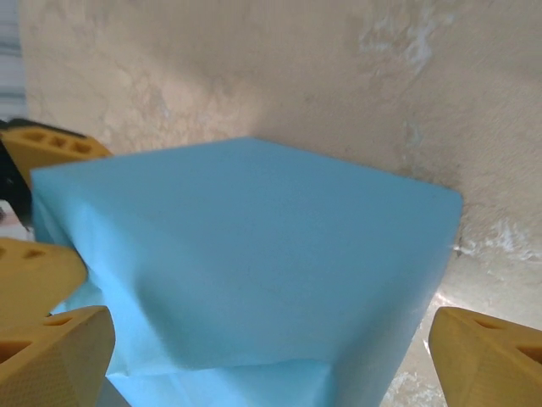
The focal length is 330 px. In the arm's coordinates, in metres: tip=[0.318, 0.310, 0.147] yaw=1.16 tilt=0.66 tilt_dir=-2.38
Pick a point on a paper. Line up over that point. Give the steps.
Paper: at (254, 253)
Where the gripper would land: (271, 321)
Offset right in the picture ≈ -0.012 m
Offset up in the picture ≈ 0.015 m
Picture right, in the arm's axes = (cos(yaw), sin(yaw)) = (cos(1.16), sin(1.16)) = (0.399, 0.917)
Picture up, in the arm's axes = (-sin(yaw), cos(yaw)) = (-0.917, 0.399)
Move = offset right × picture right + offset up × picture up = -0.012 × (0.399, 0.917) + 0.015 × (-0.917, 0.399) = (-0.019, -0.005) m
New position = tip + move = (0.318, 0.310) + (-0.019, -0.005) = (0.299, 0.305) m
Length of the move = √((-0.019)² + (-0.005)²) = 0.01965 m
Lined up to begin with (within 0.02 m)? 0.01965 < 0.02, so yes
